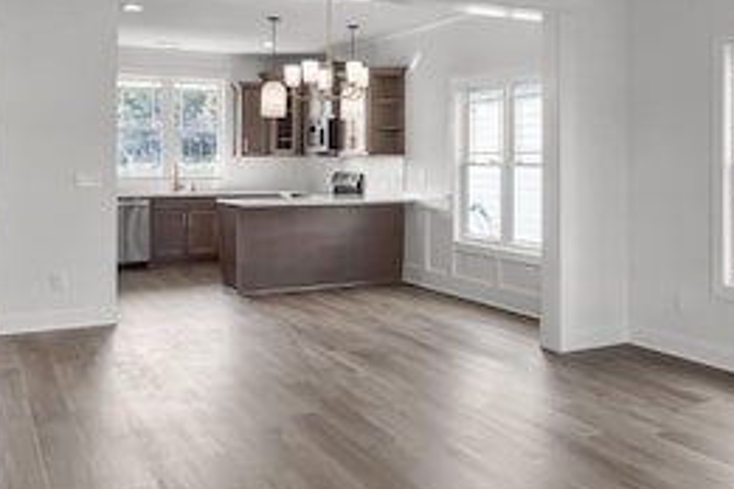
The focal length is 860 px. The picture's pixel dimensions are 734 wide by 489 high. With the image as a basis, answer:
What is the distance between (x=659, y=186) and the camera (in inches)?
223

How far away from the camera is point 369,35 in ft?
32.1

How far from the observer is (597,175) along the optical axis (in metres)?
5.90

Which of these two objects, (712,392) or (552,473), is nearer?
(552,473)

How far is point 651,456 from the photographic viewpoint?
12.4ft

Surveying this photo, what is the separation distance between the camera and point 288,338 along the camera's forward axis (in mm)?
6510

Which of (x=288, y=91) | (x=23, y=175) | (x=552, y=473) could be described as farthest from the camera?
(x=288, y=91)

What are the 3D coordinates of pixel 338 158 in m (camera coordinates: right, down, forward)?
(-0.32, -1.17, 11.59)

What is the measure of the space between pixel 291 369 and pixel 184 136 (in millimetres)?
6847

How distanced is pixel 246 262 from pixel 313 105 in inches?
110

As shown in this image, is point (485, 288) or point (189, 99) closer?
point (485, 288)

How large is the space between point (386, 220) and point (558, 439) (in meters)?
5.21

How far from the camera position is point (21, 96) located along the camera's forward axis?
6853mm

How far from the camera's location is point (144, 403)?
4.96 metres

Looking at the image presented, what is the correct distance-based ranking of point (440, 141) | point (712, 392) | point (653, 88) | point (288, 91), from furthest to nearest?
point (288, 91) > point (440, 141) > point (653, 88) > point (712, 392)

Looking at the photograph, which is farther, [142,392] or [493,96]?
[493,96]

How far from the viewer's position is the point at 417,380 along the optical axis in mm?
5236

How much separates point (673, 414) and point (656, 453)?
24.8 inches

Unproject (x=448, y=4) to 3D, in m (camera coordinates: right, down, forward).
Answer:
(0.53, -1.52, 5.28)

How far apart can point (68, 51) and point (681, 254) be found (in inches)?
191

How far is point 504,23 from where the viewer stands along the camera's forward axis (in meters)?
7.39

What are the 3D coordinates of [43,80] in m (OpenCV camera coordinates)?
(-2.40, -1.28, 6.90)

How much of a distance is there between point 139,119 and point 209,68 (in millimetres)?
1105
